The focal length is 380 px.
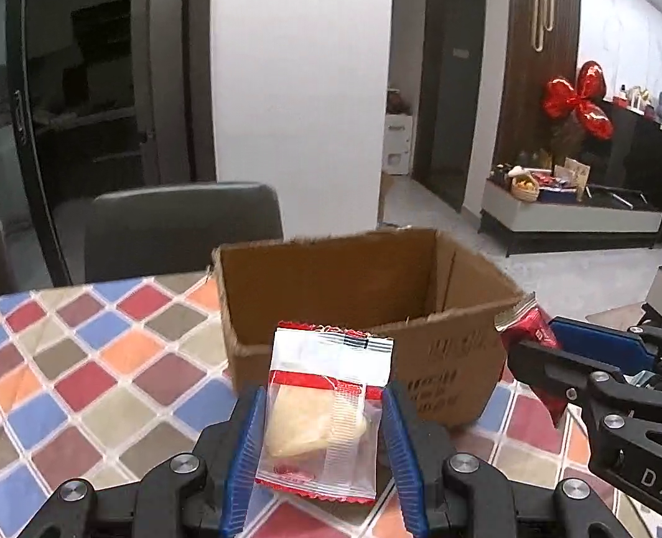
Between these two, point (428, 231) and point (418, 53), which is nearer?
point (428, 231)

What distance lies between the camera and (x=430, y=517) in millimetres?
61

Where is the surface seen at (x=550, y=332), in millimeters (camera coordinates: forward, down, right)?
(154, 27, 101)

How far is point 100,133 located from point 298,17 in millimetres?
2457

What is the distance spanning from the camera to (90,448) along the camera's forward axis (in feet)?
0.960

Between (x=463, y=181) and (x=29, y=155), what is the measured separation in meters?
2.774

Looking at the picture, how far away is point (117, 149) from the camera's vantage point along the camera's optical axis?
276.7 centimetres

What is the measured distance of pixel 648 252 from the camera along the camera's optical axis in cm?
254.7

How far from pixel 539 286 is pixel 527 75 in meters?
1.354

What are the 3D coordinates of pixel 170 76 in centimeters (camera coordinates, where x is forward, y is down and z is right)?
(115.3, -69.2, -56.0)

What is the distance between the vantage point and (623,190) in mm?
2537

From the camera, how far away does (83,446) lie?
0.292 meters

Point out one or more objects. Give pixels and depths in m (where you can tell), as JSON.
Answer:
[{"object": "open cardboard box", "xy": [364, 307], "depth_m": 0.412}, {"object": "checkered tablecloth", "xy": [16, 388], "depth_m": 0.338}, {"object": "red wrapper", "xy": [524, 322], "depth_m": 0.151}, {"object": "clear snack packet", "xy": [321, 413]}, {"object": "white pillar", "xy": [302, 58], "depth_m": 1.115}]

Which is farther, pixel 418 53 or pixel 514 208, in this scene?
pixel 418 53

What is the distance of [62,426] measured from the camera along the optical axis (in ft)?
1.009

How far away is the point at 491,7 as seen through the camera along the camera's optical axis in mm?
1944

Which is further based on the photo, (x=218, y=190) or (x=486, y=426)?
(x=218, y=190)

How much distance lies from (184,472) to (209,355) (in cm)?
37.8
